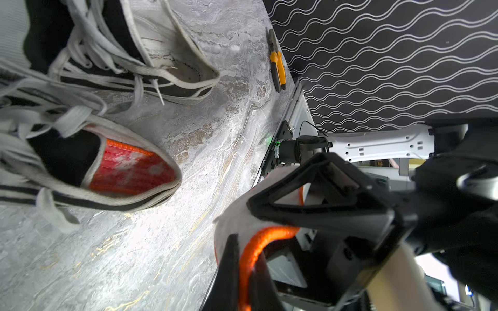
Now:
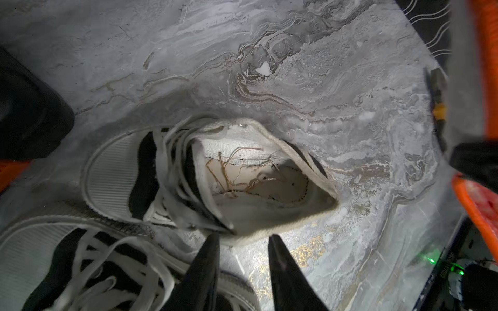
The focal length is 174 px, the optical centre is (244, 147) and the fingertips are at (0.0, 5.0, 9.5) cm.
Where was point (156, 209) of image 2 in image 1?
[69, 57]
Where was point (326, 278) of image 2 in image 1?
[215, 151]
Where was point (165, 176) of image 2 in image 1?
[84, 14]
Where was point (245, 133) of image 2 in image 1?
[152, 11]
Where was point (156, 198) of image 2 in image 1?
[69, 43]
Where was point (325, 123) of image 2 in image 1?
[209, 44]
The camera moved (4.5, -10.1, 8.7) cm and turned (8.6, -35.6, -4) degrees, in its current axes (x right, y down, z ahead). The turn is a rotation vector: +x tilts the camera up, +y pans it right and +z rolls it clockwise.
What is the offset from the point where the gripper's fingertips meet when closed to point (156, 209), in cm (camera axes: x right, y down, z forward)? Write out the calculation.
Match in image 1: (69, 57)
Lens distortion: small, but non-square pixels can throw off triangulation
Estimated depth ≈ 14.6 cm
Right of the camera ≈ -7.4 cm
Down from the camera ≈ 4.9 cm
Offset = (right, down, depth) − fingertips = (-7.4, 4.9, 14.6) − (0.0, 5.0, 9.5) = (-7.4, -0.1, 5.1) cm
Between the fingers? no
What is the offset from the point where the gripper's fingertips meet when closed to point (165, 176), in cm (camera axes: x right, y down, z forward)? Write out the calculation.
Match in image 1: (84, 14)
Lens distortion: small, but non-square pixels can throw off triangulation
Estimated depth ≈ 13.2 cm
Right of the camera = (x − centre x) × depth ÷ focal length = (165 − 244) × 13.2 ÷ 174 = -6.0 cm
Down from the camera = (y − centre y) × depth ÷ focal length = (176 − 147) × 13.2 ÷ 174 = 2.2 cm
Offset = (right, down, depth) − fingertips = (-6.0, 2.2, 13.2) − (0.0, 5.0, 9.5) = (-6.0, -2.8, 3.7) cm
Between the fingers? no
